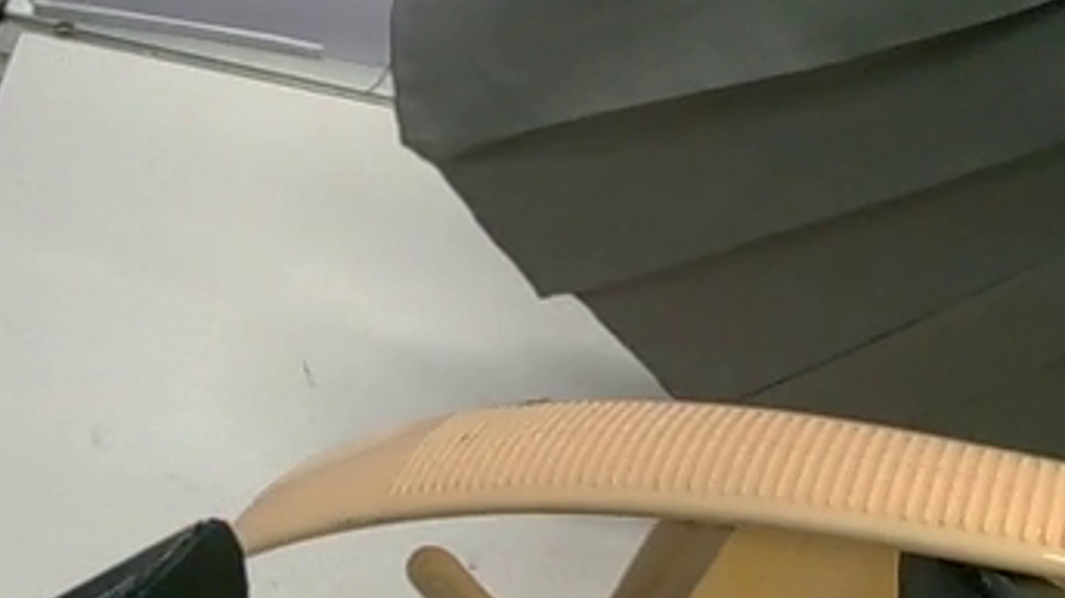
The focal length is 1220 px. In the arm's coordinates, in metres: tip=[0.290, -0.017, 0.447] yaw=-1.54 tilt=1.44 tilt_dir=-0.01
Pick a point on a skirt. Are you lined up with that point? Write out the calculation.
Skirt: pixel (964, 119)
Going straight down, the gripper lands at: (575, 550)
Error right in the picture ≈ 0.142 m
Error up in the picture ≈ 0.210 m
Picture right, in the arm's axes = (cos(yaw), sin(yaw)) = (cos(-1.54), sin(-1.54)) = (0.031, -1.000)
Picture up, in the arm's axes = (-sin(yaw), cos(yaw)) = (1.000, 0.031)
Move = error right × picture right + error up × picture up = 0.142 × (0.031, -1.000) + 0.210 × (1.000, 0.031) = (0.214, -0.135) m
New position = tip + move = (0.290, -0.017) + (0.214, -0.135) = (0.504, -0.152) m
Distance to move = √(0.214² + (-0.135)²) = 0.253 m
Lined up (within 0.02 m)? 0.253 ≥ 0.02, so no
